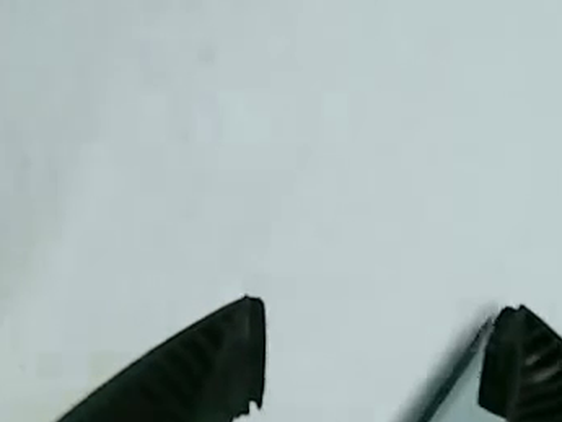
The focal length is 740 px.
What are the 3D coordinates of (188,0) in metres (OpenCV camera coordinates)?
(-0.040, -0.090, 0.316)

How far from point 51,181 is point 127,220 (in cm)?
3.7

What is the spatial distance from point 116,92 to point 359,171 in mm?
147

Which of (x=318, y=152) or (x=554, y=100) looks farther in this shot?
(x=554, y=100)

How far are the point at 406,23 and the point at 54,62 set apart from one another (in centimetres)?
21.1

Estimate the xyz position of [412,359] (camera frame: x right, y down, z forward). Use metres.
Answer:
(0.077, 0.086, 0.430)

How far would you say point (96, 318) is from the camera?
0.979 feet

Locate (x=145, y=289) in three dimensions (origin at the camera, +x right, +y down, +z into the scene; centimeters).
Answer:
(-5.7, 3.3, 31.3)

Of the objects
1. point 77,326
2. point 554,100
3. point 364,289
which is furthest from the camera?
point 554,100

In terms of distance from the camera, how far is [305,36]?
0.362 m

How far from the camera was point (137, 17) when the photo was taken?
0.987 feet

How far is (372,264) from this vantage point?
403 millimetres

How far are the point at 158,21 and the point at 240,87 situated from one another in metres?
0.049

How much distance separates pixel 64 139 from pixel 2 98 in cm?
2.7

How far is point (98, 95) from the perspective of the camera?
0.956 feet

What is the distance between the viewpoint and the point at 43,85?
0.907ft

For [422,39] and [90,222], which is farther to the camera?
[422,39]

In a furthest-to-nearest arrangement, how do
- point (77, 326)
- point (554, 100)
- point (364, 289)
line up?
point (554, 100) > point (364, 289) > point (77, 326)

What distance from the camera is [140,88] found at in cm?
30.3

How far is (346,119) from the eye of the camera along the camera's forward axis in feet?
1.259

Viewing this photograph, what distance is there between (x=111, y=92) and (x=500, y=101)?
0.917 ft

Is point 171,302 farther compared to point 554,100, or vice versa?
point 554,100

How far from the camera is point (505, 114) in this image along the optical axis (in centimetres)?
48.2
